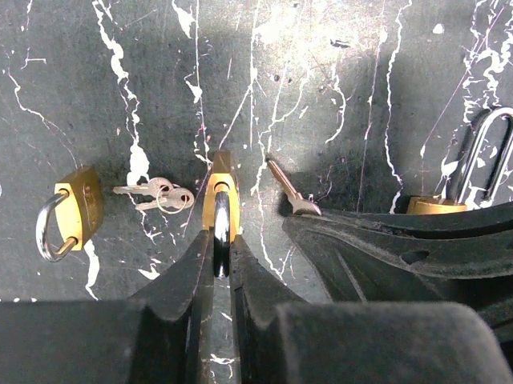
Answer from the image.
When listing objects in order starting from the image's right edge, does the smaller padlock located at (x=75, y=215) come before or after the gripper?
after
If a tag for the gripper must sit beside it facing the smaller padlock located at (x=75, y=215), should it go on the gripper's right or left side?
left
